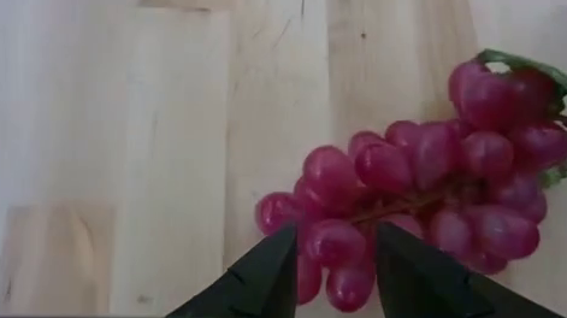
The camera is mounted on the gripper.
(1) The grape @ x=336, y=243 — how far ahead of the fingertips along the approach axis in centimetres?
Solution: 1.0 cm
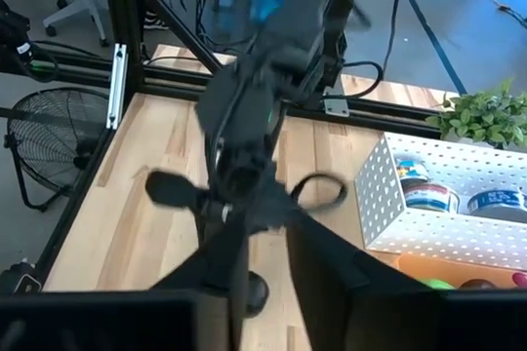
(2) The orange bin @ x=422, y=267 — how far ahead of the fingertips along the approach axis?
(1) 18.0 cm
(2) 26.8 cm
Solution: 2
